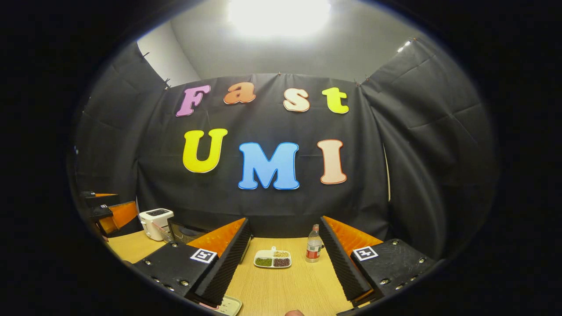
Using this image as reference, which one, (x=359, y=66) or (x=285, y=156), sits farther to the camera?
(x=359, y=66)

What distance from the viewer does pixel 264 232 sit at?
704mm

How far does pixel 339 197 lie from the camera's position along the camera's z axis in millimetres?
752

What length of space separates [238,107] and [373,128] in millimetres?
966

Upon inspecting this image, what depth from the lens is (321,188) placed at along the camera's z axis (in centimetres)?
76.1

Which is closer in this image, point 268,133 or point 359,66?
point 268,133

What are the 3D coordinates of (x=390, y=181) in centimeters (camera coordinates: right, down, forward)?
(69.8, 14.6, 69.8)

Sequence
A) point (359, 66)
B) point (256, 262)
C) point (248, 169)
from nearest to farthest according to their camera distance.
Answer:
point (256, 262) < point (248, 169) < point (359, 66)

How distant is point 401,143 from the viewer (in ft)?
2.06

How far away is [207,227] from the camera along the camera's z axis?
692mm

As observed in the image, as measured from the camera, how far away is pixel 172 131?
782mm

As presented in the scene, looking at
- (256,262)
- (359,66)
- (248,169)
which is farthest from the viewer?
(359,66)

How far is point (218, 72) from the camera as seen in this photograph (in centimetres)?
170.3

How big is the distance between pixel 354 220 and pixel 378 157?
1.610 feet

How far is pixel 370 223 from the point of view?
0.69m

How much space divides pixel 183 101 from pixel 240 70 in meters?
1.40

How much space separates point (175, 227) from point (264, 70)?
234.2cm

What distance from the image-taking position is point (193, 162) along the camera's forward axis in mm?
759

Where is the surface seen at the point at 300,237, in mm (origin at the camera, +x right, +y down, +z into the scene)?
(104, 502, 707)

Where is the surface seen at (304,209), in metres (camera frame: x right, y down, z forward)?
(0.126, 0.304, 0.735)

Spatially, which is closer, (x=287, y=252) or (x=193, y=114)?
(x=287, y=252)

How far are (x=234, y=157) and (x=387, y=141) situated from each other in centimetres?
98.5
